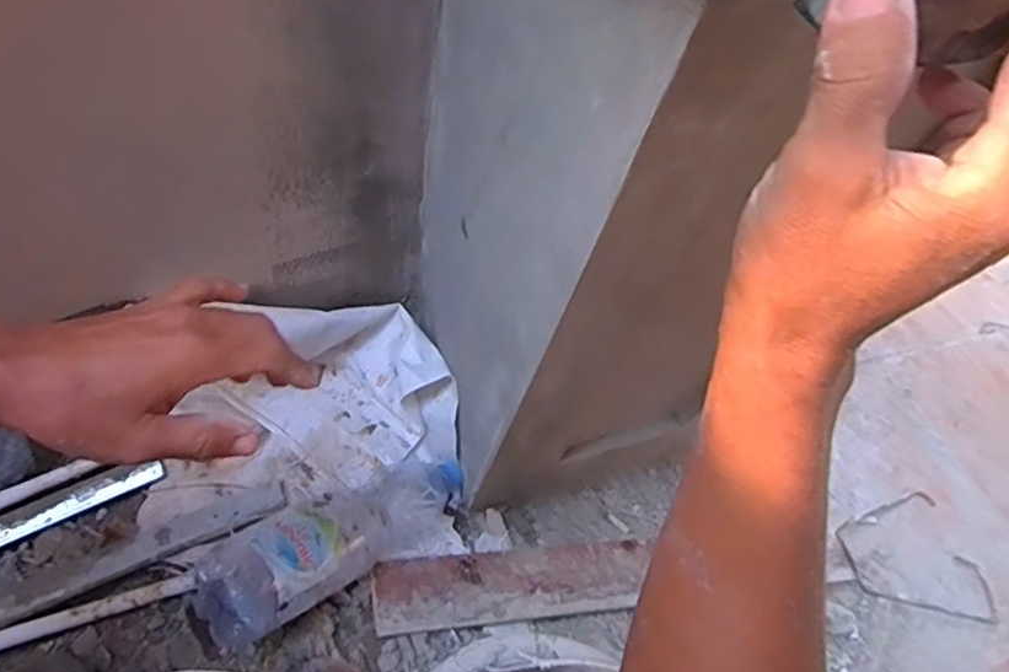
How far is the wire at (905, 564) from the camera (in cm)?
88.5
